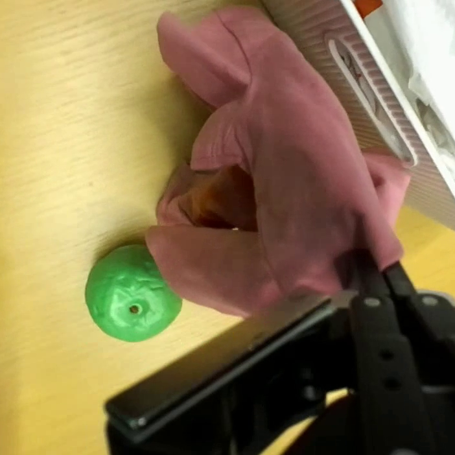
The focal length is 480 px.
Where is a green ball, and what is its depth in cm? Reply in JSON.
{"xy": [135, 305], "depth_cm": 36.5}
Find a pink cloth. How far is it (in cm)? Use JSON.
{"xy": [282, 182], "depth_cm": 17.9}
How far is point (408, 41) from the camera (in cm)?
26.4
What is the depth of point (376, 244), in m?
0.159
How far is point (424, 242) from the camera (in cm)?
50.5
